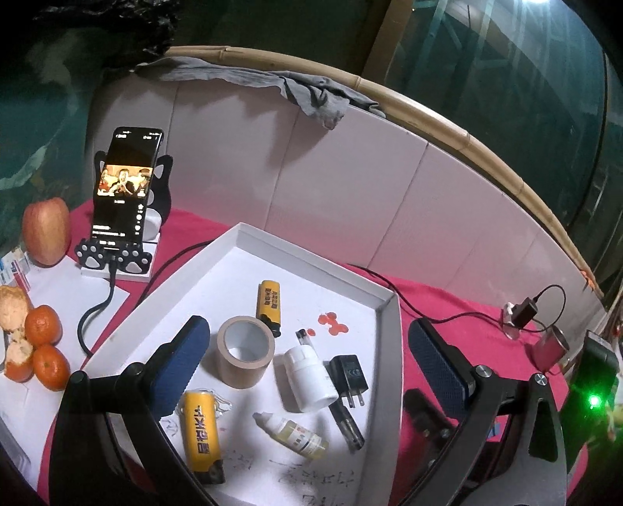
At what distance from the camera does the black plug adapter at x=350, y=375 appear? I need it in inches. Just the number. 8.4
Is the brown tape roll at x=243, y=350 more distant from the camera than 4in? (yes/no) Yes.
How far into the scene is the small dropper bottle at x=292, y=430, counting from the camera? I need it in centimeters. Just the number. 15.5
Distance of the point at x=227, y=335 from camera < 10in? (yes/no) Yes.
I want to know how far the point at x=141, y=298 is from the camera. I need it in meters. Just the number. 0.217
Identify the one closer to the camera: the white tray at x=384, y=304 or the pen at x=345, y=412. pen
